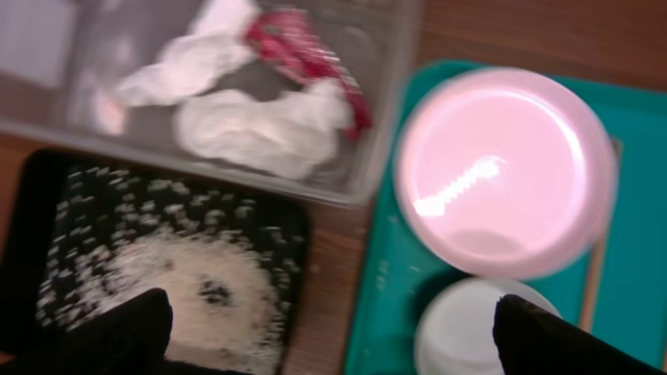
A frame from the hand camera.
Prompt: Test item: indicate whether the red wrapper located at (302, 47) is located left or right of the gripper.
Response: left

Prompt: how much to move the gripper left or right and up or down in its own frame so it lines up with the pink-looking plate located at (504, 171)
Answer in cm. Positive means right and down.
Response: [15.8, 5.2]

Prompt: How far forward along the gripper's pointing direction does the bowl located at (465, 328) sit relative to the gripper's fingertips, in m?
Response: 0.153

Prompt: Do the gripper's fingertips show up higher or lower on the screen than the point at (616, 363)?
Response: Higher.

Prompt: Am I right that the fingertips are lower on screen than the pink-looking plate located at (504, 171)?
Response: Yes.

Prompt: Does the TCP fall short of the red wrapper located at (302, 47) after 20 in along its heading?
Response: No.

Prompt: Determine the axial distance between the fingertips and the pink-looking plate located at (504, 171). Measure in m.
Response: 0.219

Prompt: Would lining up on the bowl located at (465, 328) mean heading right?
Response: Yes.

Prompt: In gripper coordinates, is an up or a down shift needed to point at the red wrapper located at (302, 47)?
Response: up

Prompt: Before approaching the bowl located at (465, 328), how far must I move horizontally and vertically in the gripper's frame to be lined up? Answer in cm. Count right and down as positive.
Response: [12.1, 18.3]

